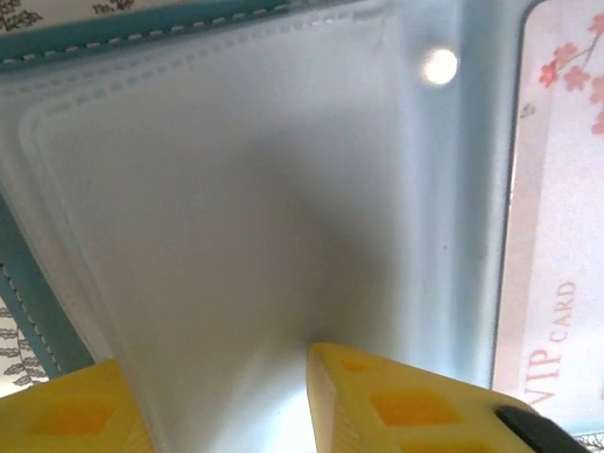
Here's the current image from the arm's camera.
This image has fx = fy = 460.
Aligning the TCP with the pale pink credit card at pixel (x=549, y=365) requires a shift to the right.
